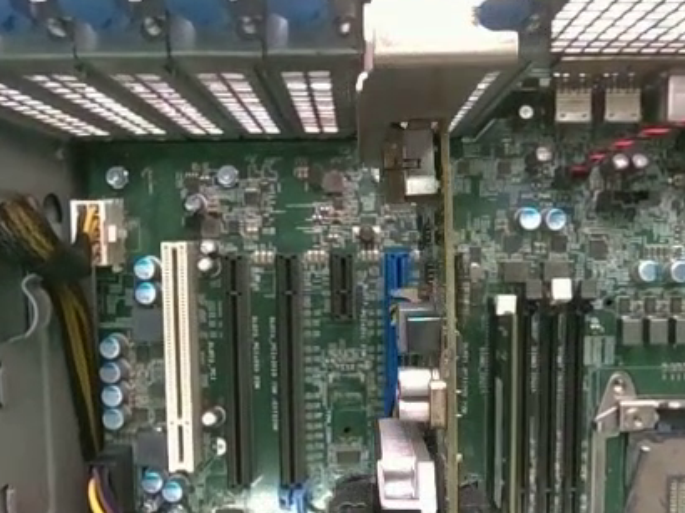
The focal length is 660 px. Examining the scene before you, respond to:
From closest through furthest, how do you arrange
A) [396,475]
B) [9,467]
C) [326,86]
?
[396,475], [326,86], [9,467]

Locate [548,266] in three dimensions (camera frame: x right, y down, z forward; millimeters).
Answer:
(78, 4, 247)

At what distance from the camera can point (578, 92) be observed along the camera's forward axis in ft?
0.772

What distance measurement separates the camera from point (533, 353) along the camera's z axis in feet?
0.824

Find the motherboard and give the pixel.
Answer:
(288, 228)

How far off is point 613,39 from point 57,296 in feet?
0.658

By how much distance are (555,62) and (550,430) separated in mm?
135

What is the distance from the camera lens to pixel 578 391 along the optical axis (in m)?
0.248

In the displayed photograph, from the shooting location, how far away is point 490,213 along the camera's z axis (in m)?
0.253

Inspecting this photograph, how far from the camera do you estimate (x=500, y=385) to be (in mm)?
242

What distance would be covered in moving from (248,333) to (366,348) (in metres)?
0.046

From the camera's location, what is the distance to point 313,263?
255 mm

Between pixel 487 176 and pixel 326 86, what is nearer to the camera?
pixel 326 86

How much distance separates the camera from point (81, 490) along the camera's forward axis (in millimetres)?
252

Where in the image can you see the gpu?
(443,296)

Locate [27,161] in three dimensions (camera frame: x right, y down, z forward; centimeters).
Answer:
(-10.4, -3.1, 22.3)

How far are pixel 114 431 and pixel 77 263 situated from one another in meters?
0.086

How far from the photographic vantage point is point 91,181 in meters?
0.257

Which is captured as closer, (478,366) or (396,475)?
(396,475)
